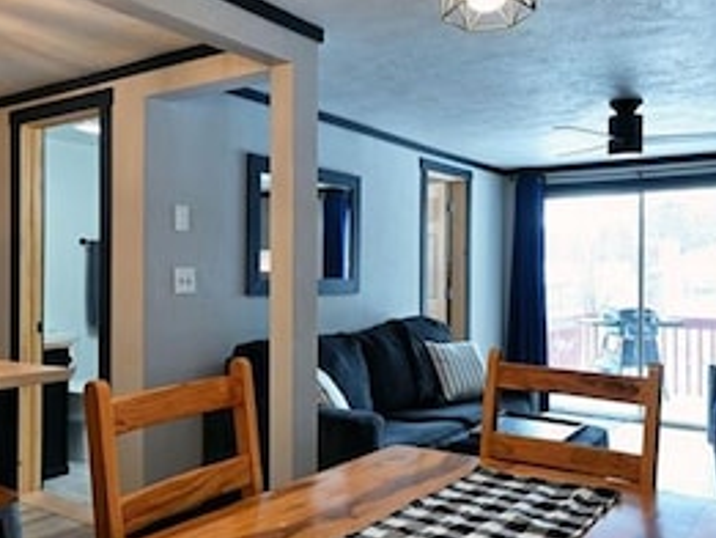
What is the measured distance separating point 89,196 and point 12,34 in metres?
3.10

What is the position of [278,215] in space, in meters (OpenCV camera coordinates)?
(-0.32, -0.21, 3.04)

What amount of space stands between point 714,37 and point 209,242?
248 centimetres

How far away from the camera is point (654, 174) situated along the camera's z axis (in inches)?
264

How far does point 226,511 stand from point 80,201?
5033 millimetres

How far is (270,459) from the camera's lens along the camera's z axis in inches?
123

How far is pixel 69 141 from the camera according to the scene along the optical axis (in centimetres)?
585

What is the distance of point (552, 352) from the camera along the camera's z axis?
7409 mm

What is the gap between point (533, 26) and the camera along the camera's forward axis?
3.15 m

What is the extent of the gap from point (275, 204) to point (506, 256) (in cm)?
477

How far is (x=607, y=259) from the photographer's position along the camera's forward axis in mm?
7129

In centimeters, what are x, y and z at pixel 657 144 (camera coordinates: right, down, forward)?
(220, -92, 580)

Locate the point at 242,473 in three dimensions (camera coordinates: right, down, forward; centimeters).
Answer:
(-27, 47, 176)

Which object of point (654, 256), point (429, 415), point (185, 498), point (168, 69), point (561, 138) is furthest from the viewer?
point (654, 256)

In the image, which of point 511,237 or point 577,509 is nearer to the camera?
point 577,509

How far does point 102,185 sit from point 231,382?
7.49 ft

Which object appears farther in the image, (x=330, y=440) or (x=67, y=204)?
(x=67, y=204)

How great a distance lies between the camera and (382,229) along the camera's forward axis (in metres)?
5.55

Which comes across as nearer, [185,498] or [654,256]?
[185,498]

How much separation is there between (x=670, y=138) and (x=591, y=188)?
1.50 metres

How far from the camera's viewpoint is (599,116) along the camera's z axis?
16.1 feet

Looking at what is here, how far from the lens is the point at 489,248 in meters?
7.20

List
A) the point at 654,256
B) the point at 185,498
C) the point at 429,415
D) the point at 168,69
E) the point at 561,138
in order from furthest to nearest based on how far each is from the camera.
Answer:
the point at 654,256, the point at 561,138, the point at 429,415, the point at 168,69, the point at 185,498
